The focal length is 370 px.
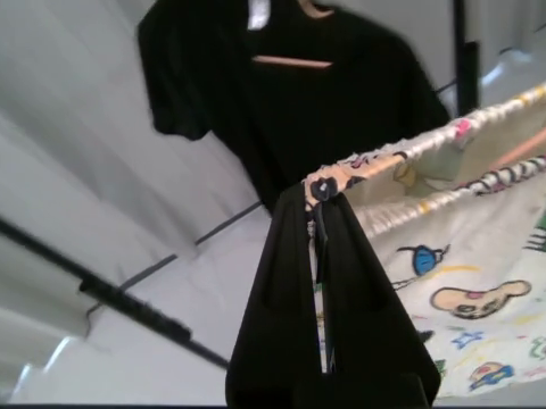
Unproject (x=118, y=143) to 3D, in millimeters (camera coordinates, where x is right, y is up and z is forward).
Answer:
(-496, 196, 1201)

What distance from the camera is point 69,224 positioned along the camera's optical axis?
132.1cm

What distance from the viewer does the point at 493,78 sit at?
1.525m

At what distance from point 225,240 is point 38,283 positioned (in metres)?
0.728

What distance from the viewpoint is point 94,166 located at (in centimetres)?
120.5

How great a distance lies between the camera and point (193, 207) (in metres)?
1.492

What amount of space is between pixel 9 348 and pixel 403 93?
165.0 cm

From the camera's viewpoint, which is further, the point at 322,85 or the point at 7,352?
the point at 7,352

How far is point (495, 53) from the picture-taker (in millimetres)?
1500

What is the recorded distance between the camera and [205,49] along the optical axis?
0.484 m

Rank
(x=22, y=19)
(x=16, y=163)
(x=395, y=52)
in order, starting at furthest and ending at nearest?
(x=16, y=163), (x=22, y=19), (x=395, y=52)

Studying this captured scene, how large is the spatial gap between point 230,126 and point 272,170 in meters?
0.107

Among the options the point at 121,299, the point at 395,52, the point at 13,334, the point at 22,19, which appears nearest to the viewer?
the point at 395,52

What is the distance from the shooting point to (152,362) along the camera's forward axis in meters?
1.335

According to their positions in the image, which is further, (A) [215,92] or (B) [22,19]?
(B) [22,19]

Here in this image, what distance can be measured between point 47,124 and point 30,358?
38.98 inches

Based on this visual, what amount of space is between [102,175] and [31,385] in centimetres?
95.6

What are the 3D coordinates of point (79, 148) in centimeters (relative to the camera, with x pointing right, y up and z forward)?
(-59.5, 17.3, 114.3)

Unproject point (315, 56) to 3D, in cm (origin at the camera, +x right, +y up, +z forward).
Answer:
(4.9, 16.9, 42.2)

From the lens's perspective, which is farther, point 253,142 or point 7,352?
point 7,352

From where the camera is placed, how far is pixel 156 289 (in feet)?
5.055

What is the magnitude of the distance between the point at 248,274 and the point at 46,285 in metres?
0.786

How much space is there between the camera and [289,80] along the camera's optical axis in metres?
0.465
